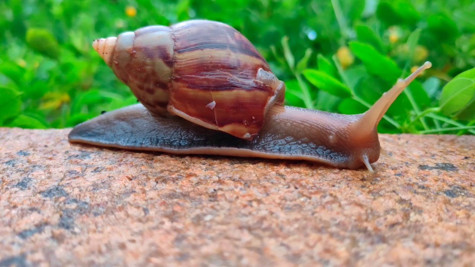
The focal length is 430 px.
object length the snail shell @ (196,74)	68 mm
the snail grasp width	43 mm
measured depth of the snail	144 mm
